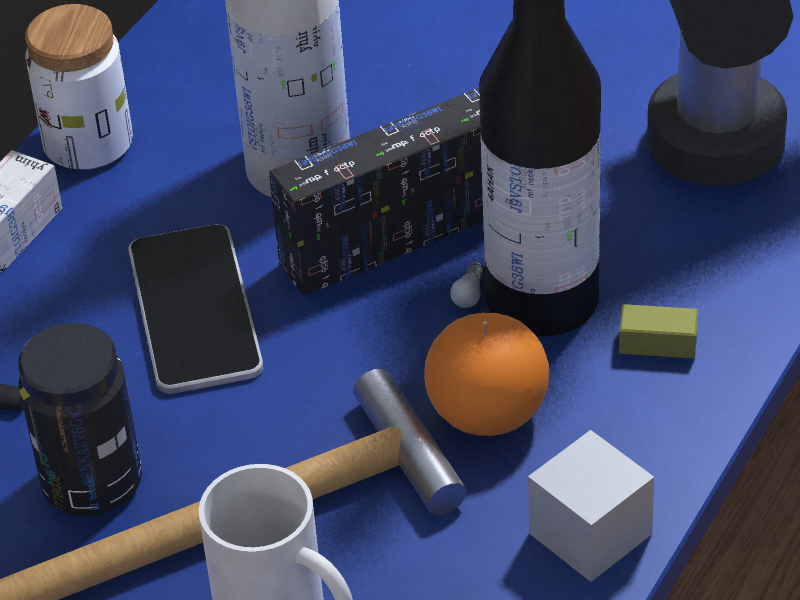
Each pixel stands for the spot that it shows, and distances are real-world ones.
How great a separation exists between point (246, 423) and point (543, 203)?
24.0cm

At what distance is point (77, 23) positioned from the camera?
178.1cm

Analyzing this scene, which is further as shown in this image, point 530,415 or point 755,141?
point 755,141

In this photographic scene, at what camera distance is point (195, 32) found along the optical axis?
1.938 metres

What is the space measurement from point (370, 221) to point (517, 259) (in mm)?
121

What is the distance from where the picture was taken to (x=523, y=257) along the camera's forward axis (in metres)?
1.645

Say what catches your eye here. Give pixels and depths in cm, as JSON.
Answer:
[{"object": "box", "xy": [379, 194], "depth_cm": 170.5}]

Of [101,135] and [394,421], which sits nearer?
[394,421]

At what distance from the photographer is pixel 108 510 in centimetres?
159.6

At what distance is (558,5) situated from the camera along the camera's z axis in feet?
5.027

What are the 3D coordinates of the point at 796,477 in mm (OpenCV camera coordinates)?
(388, 174, 2500)

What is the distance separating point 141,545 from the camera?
1554 millimetres

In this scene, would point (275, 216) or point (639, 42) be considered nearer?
point (275, 216)

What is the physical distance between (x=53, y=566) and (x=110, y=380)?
118 millimetres

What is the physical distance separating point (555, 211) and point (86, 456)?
0.332 metres

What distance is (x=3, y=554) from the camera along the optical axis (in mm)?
1584

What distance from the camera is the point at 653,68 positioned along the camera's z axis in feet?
6.178

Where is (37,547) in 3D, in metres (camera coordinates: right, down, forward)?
(-0.225, 0.154, 1.586)
